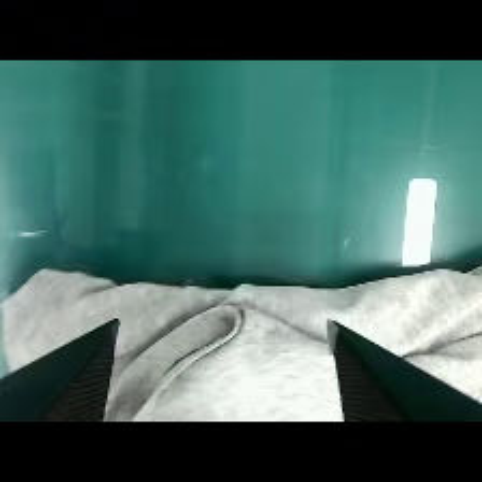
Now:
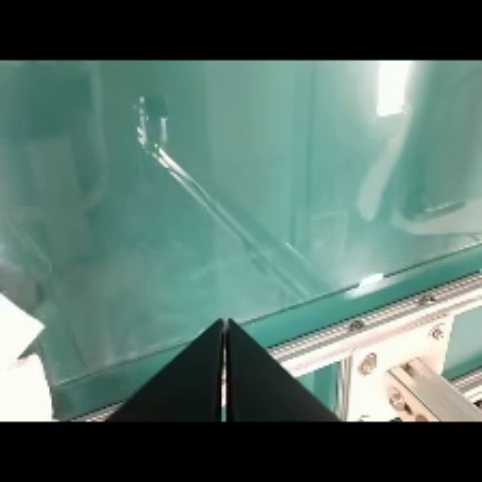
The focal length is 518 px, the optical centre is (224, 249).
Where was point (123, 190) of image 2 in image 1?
out of view
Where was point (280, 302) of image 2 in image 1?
out of view
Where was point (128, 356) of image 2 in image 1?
out of view
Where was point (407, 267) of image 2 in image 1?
out of view
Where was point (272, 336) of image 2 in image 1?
out of view
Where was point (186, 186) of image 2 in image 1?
out of view
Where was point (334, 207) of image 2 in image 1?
out of view
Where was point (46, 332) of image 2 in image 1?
out of view
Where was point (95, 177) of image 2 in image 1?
out of view
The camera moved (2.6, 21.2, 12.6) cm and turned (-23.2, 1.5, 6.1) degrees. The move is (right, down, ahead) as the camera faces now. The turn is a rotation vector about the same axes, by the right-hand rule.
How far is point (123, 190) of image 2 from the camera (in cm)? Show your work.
Match in image 1: out of view, so can't triangulate
Depth by eye ≈ 28.9 cm
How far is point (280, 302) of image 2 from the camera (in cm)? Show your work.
Match in image 1: out of view, so can't triangulate
Depth by eye ≈ 37.6 cm
